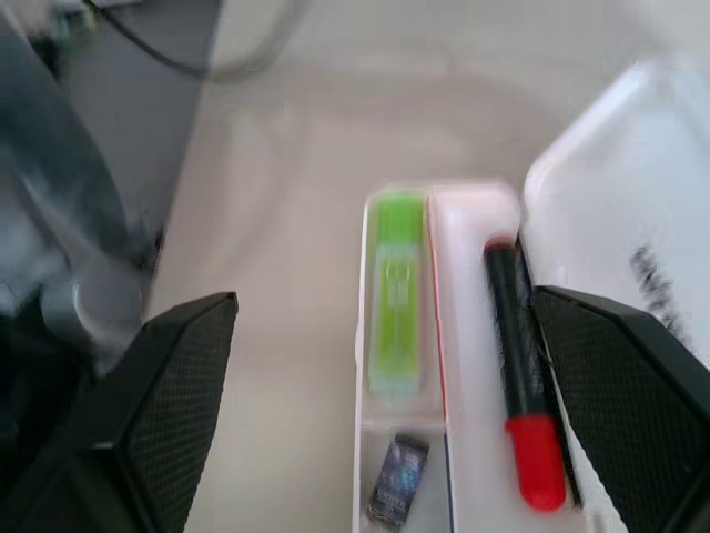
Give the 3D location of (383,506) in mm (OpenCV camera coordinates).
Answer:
(13, 96, 172)

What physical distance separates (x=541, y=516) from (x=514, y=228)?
0.141 m

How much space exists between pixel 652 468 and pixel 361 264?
0.186 metres

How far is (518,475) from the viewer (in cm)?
17.6

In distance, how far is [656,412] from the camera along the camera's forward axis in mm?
63

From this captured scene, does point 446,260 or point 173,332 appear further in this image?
point 446,260

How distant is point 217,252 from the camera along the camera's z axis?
26.0 cm

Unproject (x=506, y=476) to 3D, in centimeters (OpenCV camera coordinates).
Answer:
(6.5, 8.8, 18.0)

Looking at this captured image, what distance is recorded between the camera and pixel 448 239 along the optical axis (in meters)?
0.243

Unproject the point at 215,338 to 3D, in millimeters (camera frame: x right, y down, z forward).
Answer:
(-27, 15, 88)

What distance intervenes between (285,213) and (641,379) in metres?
0.226

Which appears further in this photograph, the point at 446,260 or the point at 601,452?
the point at 446,260

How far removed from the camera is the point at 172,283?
254 millimetres

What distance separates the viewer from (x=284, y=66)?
354 mm

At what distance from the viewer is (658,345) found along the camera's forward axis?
0.218 feet

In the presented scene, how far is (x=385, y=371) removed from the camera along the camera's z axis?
199mm

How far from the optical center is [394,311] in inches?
8.50

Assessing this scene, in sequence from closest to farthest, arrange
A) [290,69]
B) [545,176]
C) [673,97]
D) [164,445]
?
1. [164,445]
2. [673,97]
3. [545,176]
4. [290,69]

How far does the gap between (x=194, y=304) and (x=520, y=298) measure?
164 mm

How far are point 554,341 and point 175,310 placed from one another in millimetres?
79

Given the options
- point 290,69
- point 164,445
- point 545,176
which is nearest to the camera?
point 164,445

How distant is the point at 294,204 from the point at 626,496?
23.1 centimetres

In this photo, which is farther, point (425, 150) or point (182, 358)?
point (425, 150)
